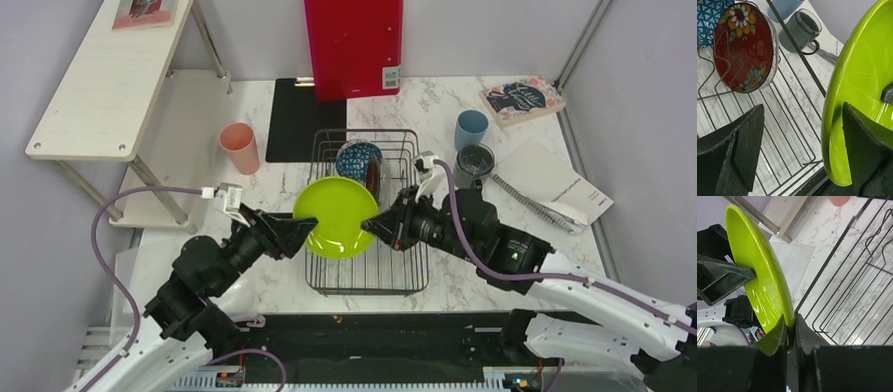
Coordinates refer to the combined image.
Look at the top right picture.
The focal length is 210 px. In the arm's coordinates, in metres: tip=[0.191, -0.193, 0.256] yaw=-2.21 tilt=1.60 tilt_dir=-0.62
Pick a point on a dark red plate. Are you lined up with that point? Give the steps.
Dark red plate: pixel (745, 46)
Spot straight below the gripper: (697, 186)
Error right in the picture ≈ -0.014 m (as if seen from straight overhead; perspective puts the point's pixel right of the landing spot)
Error up in the picture ≈ 0.214 m
Picture right, in the arm's axes = (cos(yaw), sin(yaw)) = (cos(-2.21), sin(-2.21)) = (-0.597, -0.803)
Picture up, in the arm's axes = (-sin(yaw), cos(yaw)) = (0.803, -0.597)
Move = error right · picture right + error up · picture up = -0.014 · (-0.597, -0.803) + 0.214 · (0.803, -0.597) = (0.180, -0.117) m
New position = tip + move = (0.191, -0.193) + (0.180, -0.117) = (0.371, -0.310) m
Distance to move = √(0.180² + (-0.117)²) = 0.215 m
Lined up (within 0.02 m)? 0.215 ≥ 0.02, so no
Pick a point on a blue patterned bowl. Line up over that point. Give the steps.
Blue patterned bowl: pixel (704, 16)
Spot straight below the gripper: (697, 186)
Error right in the picture ≈ -0.098 m (as if seen from straight overhead; perspective puts the point's pixel right of the landing spot)
Error up in the picture ≈ 0.281 m
Picture right, in the arm's axes = (cos(yaw), sin(yaw)) = (cos(-2.21), sin(-2.21)) = (-0.597, -0.803)
Picture up, in the arm's axes = (-sin(yaw), cos(yaw)) = (0.803, -0.597)
Move = error right · picture right + error up · picture up = -0.098 · (-0.597, -0.803) + 0.281 · (0.803, -0.597) = (0.284, -0.089) m
New position = tip + move = (0.191, -0.193) + (0.284, -0.089) = (0.475, -0.282) m
Distance to move = √(0.284² + (-0.089)²) = 0.298 m
Lined up to begin with (within 0.02 m)? 0.298 ≥ 0.02, so no
